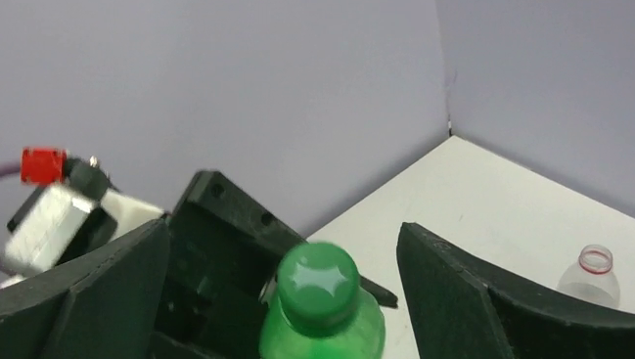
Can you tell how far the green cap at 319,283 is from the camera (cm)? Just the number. 15.1
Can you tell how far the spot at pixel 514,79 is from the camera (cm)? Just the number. 81.0
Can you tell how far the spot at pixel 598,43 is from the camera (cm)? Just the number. 64.6
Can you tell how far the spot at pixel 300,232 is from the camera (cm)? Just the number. 93.2
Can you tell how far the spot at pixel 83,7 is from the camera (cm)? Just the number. 52.8
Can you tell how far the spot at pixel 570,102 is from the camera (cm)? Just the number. 74.2
